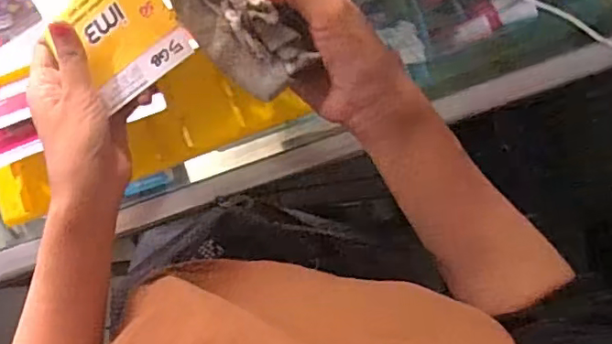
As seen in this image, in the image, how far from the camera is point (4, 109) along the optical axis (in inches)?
18.85

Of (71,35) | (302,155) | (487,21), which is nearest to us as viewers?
(71,35)

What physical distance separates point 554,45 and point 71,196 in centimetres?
61.9

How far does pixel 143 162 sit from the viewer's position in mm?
476

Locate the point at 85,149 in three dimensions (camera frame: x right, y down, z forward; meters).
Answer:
(-0.146, -0.015, 0.351)

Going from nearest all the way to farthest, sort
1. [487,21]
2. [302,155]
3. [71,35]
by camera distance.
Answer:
1. [71,35]
2. [302,155]
3. [487,21]

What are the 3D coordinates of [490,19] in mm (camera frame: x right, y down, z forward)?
(208, -177, 714)

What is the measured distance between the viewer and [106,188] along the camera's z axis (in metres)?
0.365

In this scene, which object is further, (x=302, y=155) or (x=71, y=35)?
(x=302, y=155)

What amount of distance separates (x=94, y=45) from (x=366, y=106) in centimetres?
18.8

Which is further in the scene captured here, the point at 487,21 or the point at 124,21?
the point at 487,21

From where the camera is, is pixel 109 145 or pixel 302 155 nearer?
pixel 109 145

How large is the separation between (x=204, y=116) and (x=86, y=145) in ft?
0.554

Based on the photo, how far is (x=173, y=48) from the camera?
0.362 m

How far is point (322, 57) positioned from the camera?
365mm

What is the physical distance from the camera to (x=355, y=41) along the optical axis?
1.157 feet

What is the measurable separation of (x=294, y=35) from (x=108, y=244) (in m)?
0.190

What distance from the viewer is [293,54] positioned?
1.202 feet

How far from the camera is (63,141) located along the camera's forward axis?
1.142 ft

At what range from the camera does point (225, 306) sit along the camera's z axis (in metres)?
0.296

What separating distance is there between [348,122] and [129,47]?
15.7cm

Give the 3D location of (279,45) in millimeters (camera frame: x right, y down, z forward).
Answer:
(-19, -81, 363)

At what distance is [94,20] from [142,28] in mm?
37
